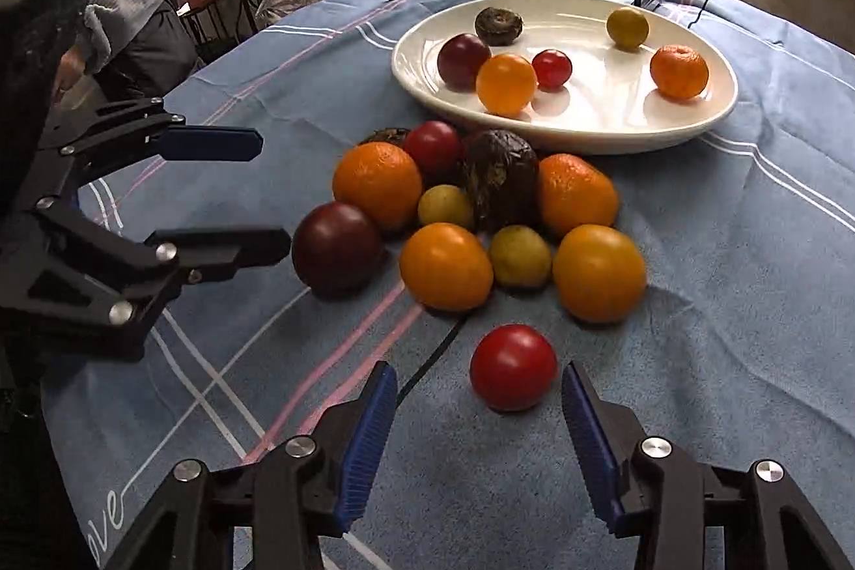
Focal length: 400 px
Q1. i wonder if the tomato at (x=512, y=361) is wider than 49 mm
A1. no

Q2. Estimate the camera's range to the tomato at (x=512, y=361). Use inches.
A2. 5.1 in

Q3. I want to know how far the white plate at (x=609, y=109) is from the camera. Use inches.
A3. 9.6 in

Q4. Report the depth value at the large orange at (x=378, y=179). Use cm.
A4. 17.3 cm

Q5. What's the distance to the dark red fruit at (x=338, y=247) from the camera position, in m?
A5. 0.159 m

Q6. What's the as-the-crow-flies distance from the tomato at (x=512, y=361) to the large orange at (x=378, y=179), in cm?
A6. 10.0 cm

